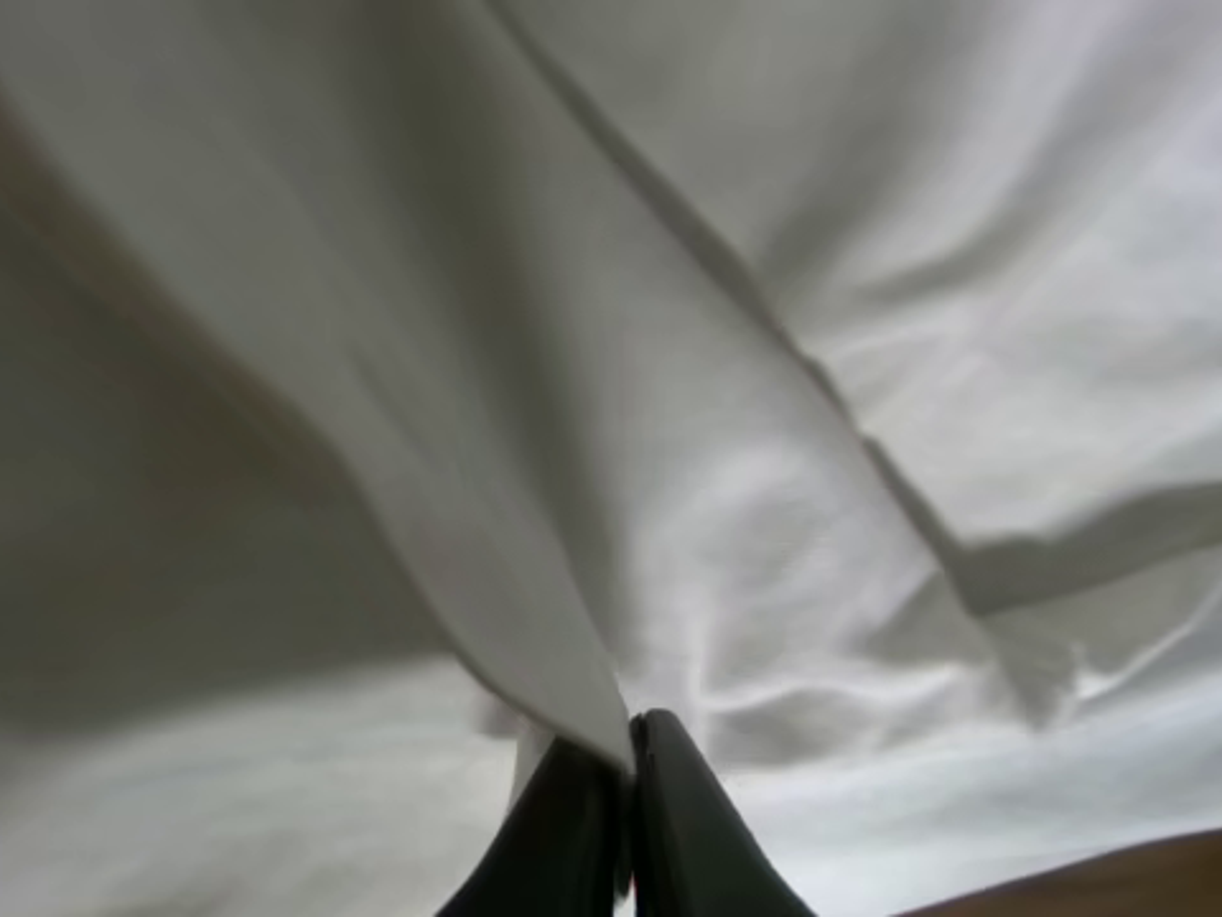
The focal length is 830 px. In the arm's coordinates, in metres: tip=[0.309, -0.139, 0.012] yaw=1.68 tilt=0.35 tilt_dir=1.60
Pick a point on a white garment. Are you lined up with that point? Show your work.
White garment: pixel (836, 334)
Going straight down, the gripper lands at: (568, 644)
Offset right in the image ≈ 0.036 m
Offset up in the image ≈ 0.040 m
Image right, in the arm's axes = (cos(yaw), sin(yaw)) = (cos(1.68), sin(1.68)) = (-0.109, 0.994)
Image up, in the arm's axes = (-sin(yaw), cos(yaw)) = (-0.994, -0.109)
Move = offset right * image right + offset up * image up = 0.036 * (-0.109, 0.994) + 0.040 * (-0.994, -0.109) = (-0.044, 0.031) m
Goal = tip + move = (0.309, -0.139) + (-0.044, 0.031) = (0.265, -0.108) m
Distance to move = sqrt((-0.044)^2 + 0.031^2) = 0.054 m
Lined up (within 0.02 m)? 0.054 >= 0.02, so no
